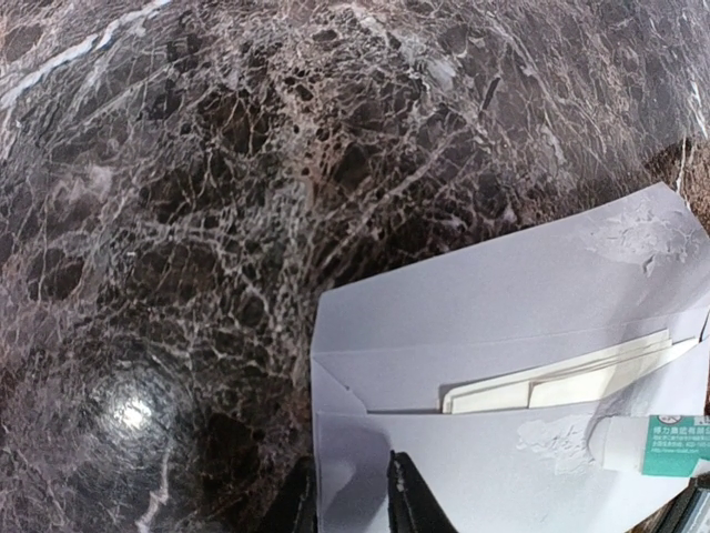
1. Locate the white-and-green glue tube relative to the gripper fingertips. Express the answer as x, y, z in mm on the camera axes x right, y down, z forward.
(101, 7, 10)
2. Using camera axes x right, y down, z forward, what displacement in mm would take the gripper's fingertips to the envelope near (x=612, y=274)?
(100, -51, 29)
